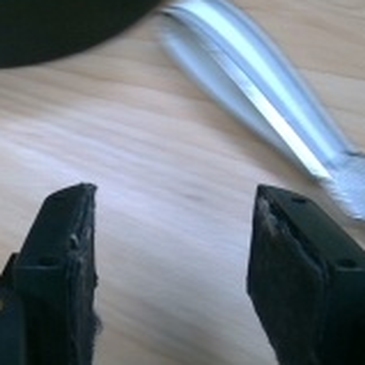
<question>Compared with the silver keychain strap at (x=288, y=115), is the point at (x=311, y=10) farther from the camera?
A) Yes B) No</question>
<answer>A)</answer>
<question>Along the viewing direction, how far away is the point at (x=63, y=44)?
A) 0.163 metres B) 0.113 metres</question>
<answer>A)</answer>
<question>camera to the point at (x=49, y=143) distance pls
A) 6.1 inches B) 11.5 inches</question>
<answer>A)</answer>
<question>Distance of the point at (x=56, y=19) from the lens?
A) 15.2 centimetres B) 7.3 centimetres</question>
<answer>A)</answer>
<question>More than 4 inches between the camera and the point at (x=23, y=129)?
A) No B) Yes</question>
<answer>B)</answer>
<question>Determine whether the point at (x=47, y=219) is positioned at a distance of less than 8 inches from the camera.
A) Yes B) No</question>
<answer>A)</answer>
